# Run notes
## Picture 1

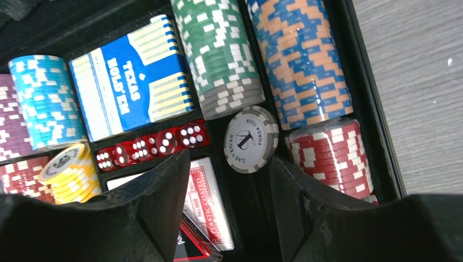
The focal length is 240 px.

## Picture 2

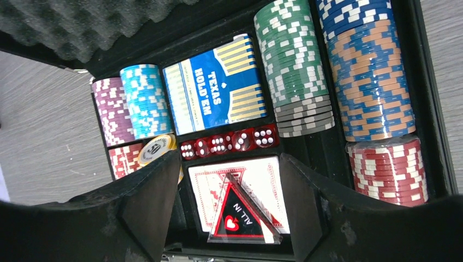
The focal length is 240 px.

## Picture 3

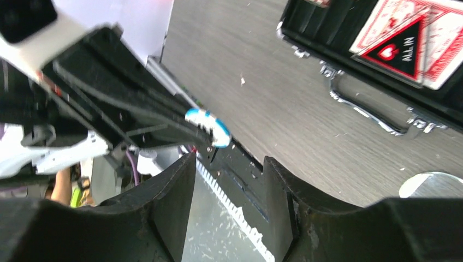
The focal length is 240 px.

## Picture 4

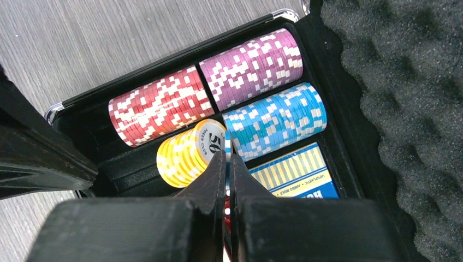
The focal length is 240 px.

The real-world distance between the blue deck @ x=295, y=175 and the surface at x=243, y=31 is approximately 11.6 cm.
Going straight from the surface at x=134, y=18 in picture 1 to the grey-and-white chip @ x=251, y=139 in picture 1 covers 11.5 cm.
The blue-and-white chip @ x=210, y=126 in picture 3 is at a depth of 17.7 cm.
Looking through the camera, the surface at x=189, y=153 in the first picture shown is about 15.8 cm away.
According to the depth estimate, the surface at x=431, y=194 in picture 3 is 23.1 cm from the camera.
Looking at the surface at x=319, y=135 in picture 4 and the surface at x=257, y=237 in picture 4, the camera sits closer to the surface at x=257, y=237 in picture 4.
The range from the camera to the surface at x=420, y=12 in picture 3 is 20.6 cm.
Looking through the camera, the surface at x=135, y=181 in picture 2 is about 9.6 cm away.
